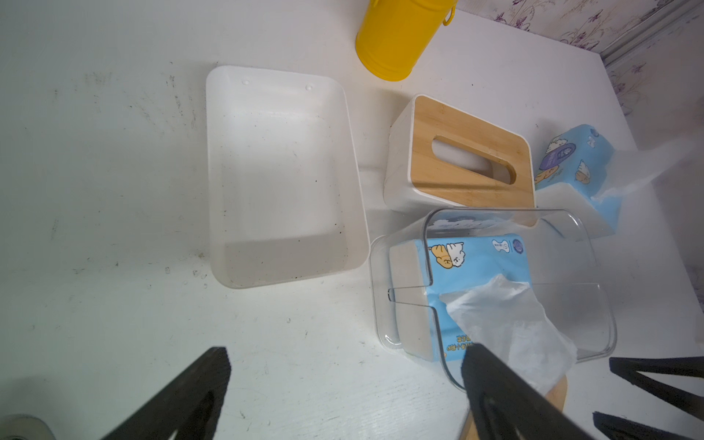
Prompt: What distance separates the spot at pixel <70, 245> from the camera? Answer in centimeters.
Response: ~19.9 centimeters

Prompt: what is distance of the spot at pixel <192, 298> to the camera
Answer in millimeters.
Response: ~215 millimeters

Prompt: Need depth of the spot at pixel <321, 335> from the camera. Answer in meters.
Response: ~0.240 meters

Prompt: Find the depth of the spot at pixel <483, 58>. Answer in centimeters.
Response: ~43.7 centimeters

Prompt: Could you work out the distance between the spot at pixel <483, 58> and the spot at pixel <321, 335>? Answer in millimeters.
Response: ~498 millimeters

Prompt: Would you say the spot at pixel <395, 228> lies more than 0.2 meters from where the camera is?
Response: yes

